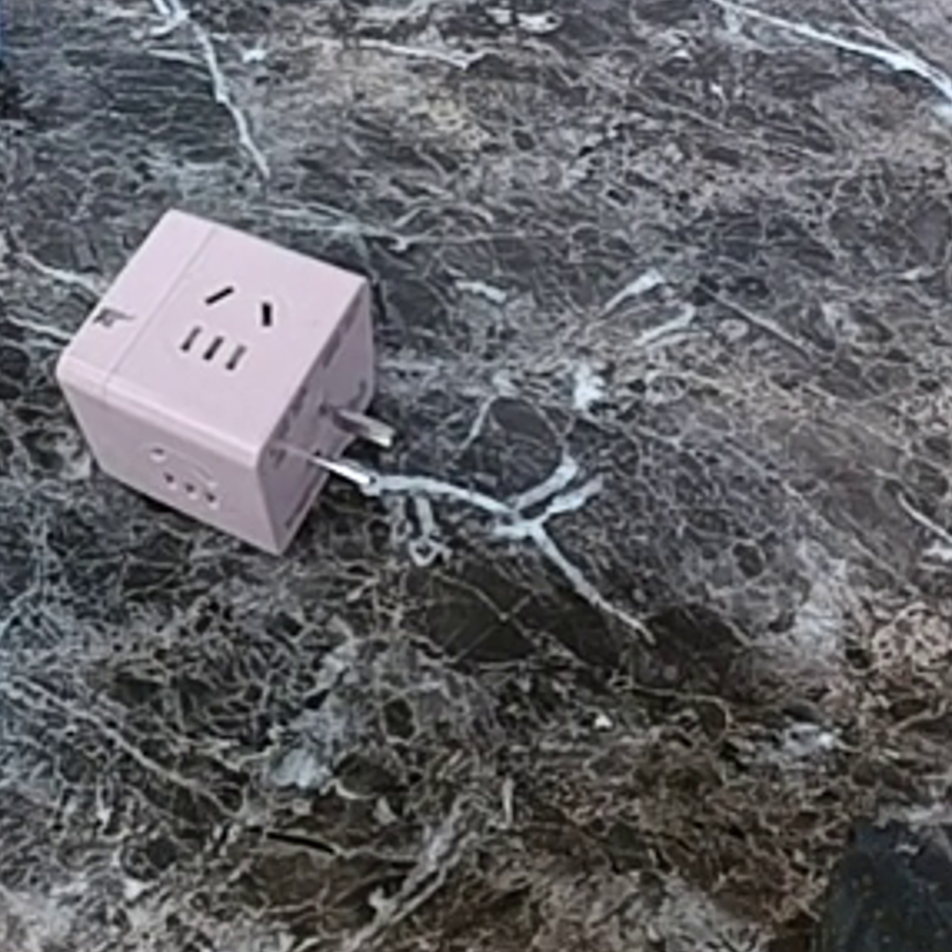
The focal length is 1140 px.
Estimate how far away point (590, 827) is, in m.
0.259
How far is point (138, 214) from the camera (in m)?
0.380
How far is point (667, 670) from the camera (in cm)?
28.1
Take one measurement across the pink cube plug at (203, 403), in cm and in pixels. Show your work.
True size: about 7.8 cm
Endpoints: (157, 501), (278, 246)
Size in the image = sqrt((278 - 157)^2 + (501 - 246)^2) = 282 px
